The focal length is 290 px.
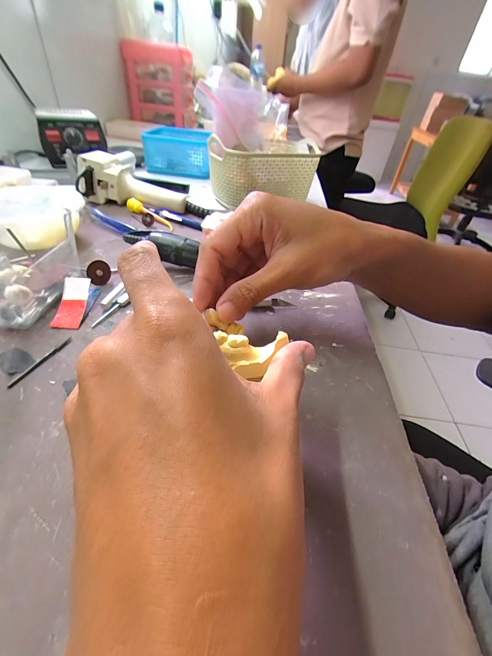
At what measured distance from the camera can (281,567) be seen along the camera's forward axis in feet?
0.217

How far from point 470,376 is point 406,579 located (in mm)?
1329

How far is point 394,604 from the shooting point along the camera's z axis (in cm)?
12.0

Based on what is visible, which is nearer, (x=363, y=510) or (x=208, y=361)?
(x=208, y=361)

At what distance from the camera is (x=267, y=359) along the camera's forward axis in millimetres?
151

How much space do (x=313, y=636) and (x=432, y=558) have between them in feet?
0.213

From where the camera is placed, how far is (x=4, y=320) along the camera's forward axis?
210mm

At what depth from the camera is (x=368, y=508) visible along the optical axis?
0.481ft

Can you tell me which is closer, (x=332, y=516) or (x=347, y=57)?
(x=332, y=516)

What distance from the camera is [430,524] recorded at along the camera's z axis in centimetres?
14.4

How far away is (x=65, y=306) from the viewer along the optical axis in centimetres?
23.2

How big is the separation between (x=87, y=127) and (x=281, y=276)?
537mm

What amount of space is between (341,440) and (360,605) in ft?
0.238

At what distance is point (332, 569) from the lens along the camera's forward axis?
4.97 inches

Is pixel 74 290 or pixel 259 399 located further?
pixel 74 290

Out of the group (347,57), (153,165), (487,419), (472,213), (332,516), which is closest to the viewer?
(332,516)

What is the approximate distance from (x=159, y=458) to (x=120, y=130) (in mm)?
1014

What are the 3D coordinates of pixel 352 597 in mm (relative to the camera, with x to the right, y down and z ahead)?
(45, 113, 120)

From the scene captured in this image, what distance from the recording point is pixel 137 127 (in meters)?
0.831

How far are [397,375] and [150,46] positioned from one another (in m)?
1.424

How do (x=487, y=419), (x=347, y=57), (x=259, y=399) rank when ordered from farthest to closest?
1. (x=487, y=419)
2. (x=347, y=57)
3. (x=259, y=399)

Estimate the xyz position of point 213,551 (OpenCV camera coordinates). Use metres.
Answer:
(-0.007, 0.048, 0.062)

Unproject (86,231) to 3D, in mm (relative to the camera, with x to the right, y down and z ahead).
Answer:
(-195, -118, 349)
